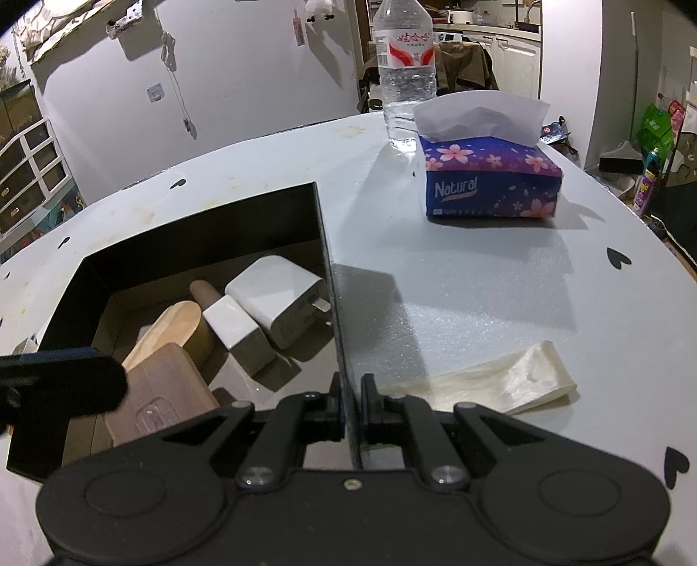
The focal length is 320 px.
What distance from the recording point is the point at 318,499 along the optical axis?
0.160 feet

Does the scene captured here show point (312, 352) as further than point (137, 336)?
No

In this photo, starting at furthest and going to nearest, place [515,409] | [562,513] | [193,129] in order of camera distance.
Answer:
[193,129], [515,409], [562,513]

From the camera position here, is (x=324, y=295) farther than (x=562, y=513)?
Yes

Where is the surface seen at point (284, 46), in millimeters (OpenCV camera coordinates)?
(-218, -786, 752)

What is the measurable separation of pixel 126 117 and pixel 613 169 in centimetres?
203.8

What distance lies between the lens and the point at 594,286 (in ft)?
0.628

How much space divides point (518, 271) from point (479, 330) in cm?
6.3

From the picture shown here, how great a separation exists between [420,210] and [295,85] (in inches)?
34.84

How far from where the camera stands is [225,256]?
21.6 centimetres

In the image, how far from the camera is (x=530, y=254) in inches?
8.65

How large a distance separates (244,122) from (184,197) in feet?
2.362

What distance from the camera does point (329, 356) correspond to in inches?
7.28

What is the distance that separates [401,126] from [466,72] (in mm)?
768

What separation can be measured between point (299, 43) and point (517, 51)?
4.424 feet

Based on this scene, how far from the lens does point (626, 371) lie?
0.145 metres

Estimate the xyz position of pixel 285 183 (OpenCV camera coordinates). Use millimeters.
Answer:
(-78, -132, 340)

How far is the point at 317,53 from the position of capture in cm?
79.2

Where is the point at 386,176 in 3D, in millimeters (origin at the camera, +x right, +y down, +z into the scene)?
(32, -131, 320)

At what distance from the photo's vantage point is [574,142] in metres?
1.171

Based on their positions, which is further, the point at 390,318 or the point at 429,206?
the point at 429,206

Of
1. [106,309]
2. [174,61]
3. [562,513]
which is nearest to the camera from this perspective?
[562,513]

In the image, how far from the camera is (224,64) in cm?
74.9
